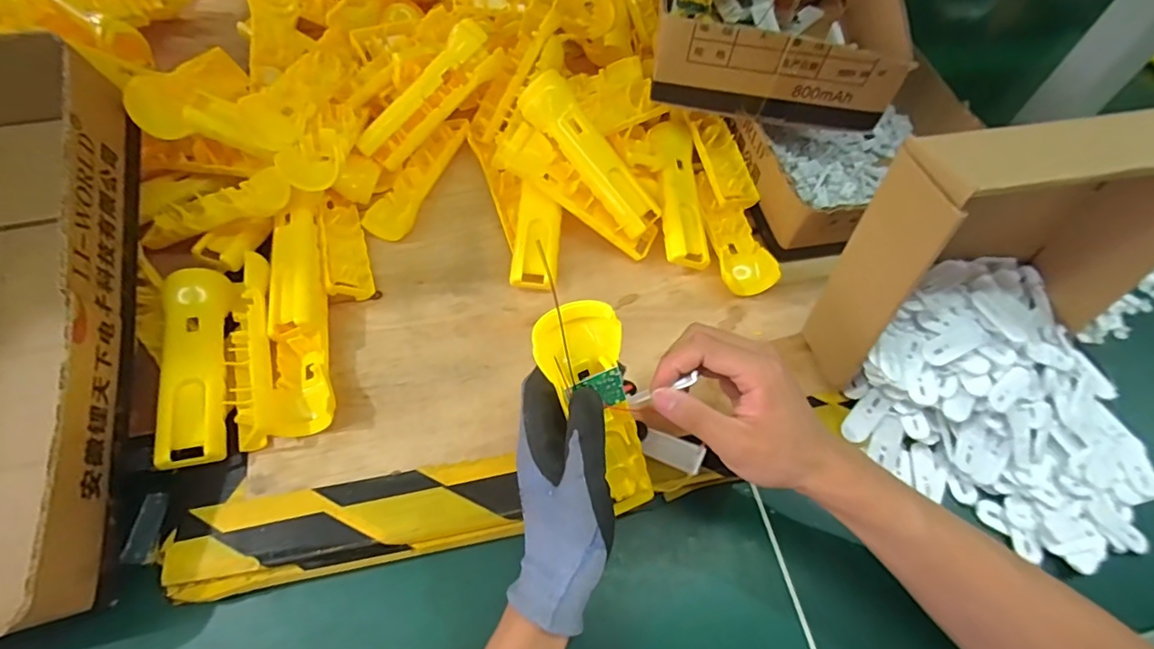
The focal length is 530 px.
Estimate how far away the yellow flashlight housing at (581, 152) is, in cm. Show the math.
Edge pixels: (527, 86), (649, 225)
True size ≈ 17.1 cm
Size in pixels = √((649 − 527)² + (225 − 86)²) = 185 px
Distance = focal length × true size ÷ size in pixels = 530 × 17.1 ÷ 185 = 49.0 cm
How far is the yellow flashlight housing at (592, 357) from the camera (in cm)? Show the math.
Edge pixels: (577, 300), (618, 514)
True size ≈ 14.0 cm
Size in pixels = √((618 − 577)² + (514 − 300)²) = 218 px
Distance = focal length × true size ÷ size in pixels = 530 × 14.0 ÷ 218 = 34.0 cm
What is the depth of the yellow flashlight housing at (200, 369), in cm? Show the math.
Edge pixels: (200, 267), (190, 465)
True size ≈ 15.5 cm
Size in pixels = √((200 − 190)² + (465 − 267)²) = 198 px
Distance = focal length × true size ÷ size in pixels = 530 × 15.5 ÷ 198 = 41.5 cm
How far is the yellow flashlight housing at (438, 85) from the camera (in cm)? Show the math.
Edge pixels: (363, 155), (486, 31)
True size ≈ 17.3 cm
Size in pixels = √((486 − 363)² + (155 − 31)²) = 175 px
Distance = focal length × true size ÷ size in pixels = 530 × 17.3 ÷ 175 = 52.4 cm
